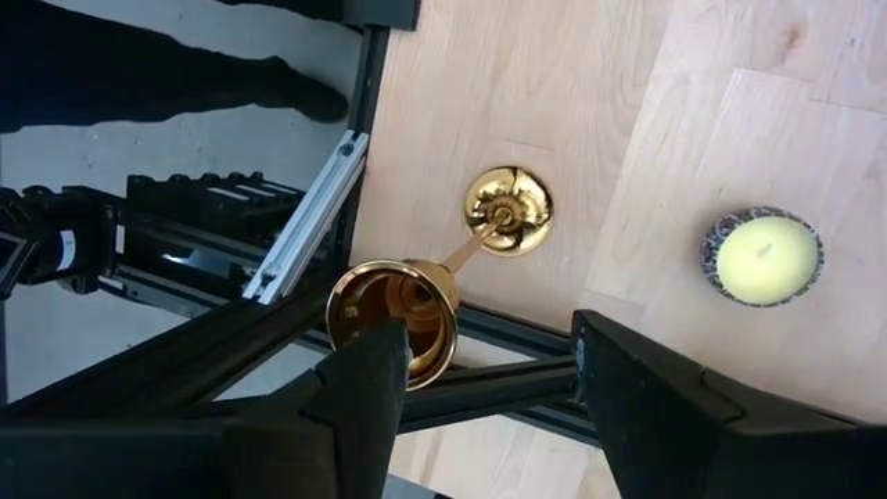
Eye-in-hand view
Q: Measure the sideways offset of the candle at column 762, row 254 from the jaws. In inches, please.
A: 7.1 right
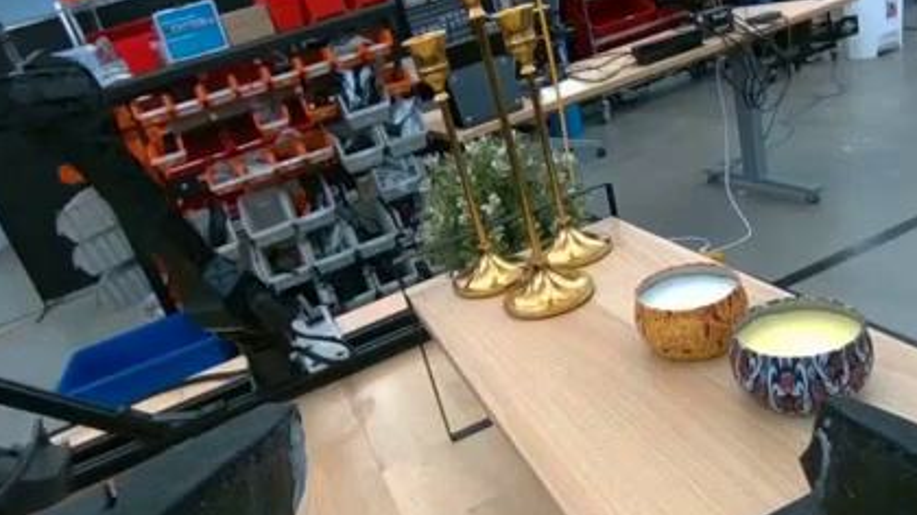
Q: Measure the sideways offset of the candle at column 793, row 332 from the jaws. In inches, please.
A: 5.2 right
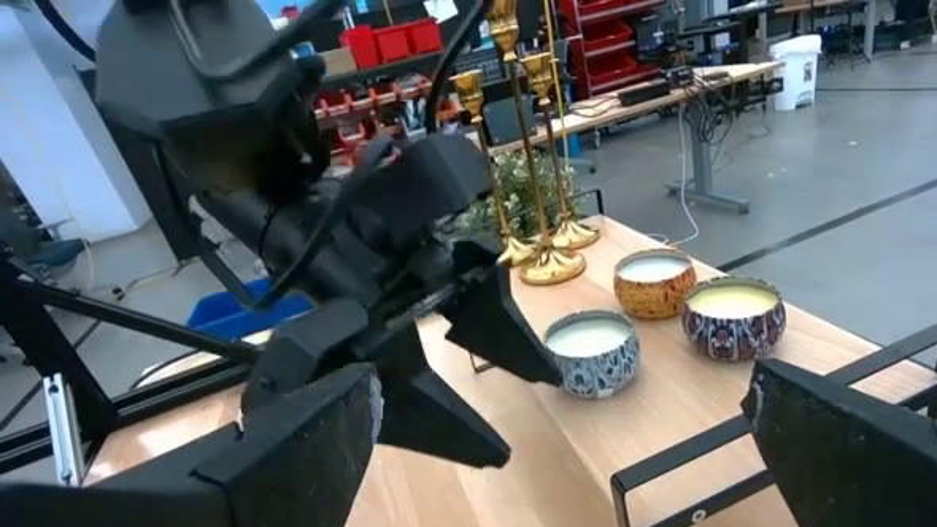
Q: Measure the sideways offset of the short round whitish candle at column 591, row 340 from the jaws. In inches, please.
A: 1.6 right
